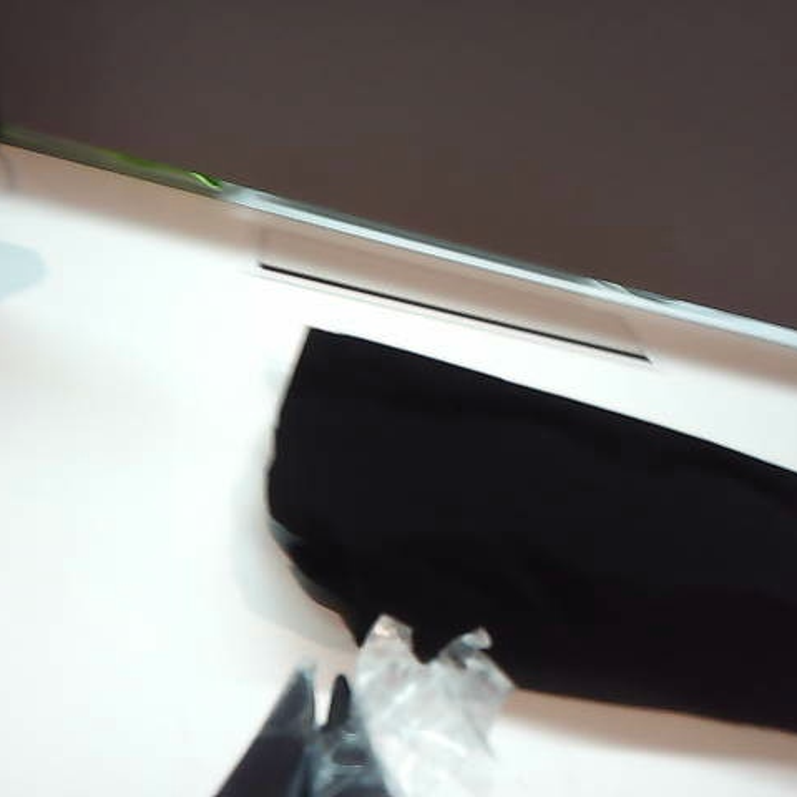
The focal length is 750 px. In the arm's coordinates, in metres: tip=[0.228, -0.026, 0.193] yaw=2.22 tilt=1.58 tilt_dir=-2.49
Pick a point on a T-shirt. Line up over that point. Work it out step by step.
T-shirt: pixel (598, 548)
Where the gripper would land: below the picture
Gap right in the picture ≈ 0.171 m
Gap up in the picture ≈ 0.270 m
Picture right, in the arm's axes = (cos(yaw), sin(yaw)) = (cos(2.22), sin(2.22)) = (-0.605, 0.797)
Picture up, in the arm's axes = (-sin(yaw), cos(yaw)) = (-0.797, -0.605)
Move = gap right * picture right + gap up * picture up = 0.171 * (-0.605, 0.797) + 0.270 * (-0.797, -0.605) = (-0.319, -0.027) m
Goal = tip + move = (0.228, -0.026) + (-0.319, -0.027) = (-0.091, -0.053) m
Length of the move = sqrt((-0.319)^2 + (-0.027)^2) = 0.320 m
Lined up already (within 0.02 m)? 0.320 >= 0.02, so no
